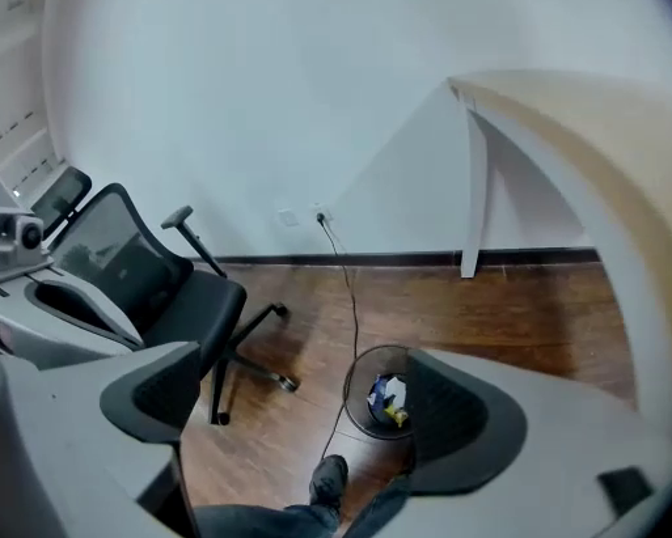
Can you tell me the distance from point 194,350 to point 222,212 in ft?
4.077

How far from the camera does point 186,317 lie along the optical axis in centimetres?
58.8

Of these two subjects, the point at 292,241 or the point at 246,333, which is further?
the point at 292,241

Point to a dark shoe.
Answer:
[329,479]

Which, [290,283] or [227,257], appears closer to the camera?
[290,283]

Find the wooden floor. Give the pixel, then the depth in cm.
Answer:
(307,337), 89.6 cm

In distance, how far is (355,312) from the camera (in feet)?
2.962

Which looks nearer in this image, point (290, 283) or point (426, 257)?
point (426, 257)

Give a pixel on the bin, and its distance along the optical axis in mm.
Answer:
(358, 412), 631 mm

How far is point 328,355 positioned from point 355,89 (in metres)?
0.960

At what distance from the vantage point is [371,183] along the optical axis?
684 millimetres

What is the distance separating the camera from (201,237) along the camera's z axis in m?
1.388

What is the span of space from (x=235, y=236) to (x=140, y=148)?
914 mm

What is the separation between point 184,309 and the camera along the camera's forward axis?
62.0 centimetres

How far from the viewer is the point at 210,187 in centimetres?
91.2

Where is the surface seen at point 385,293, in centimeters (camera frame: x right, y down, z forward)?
(23.0, 11.5, 90.9)

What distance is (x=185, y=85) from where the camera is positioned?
462mm

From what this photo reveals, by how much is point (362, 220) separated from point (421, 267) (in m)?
0.371

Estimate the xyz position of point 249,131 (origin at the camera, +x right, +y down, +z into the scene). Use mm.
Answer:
(-325, -539, 613)

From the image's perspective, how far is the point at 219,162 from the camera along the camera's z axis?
2.512 ft
